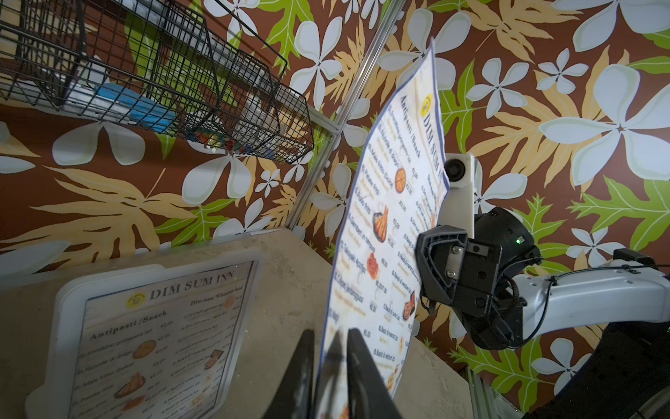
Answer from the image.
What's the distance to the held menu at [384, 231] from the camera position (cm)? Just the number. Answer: 12.5
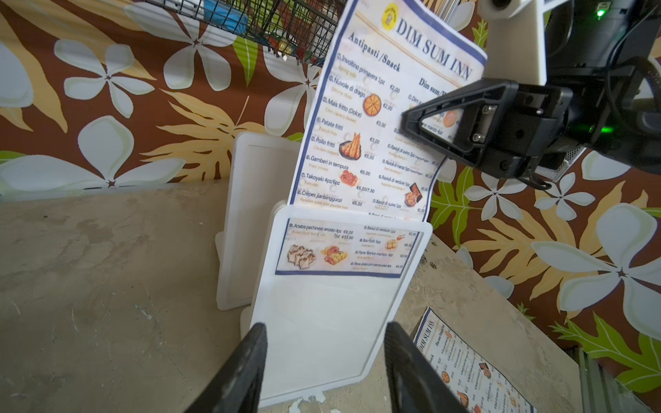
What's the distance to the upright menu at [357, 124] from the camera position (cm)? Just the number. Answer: 17.2
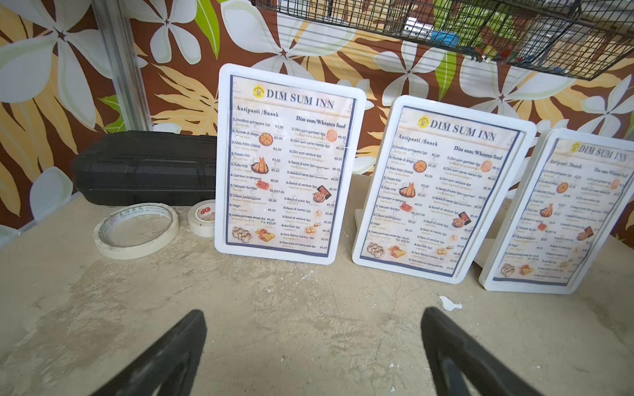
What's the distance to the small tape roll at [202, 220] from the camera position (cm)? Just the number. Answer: 32.1
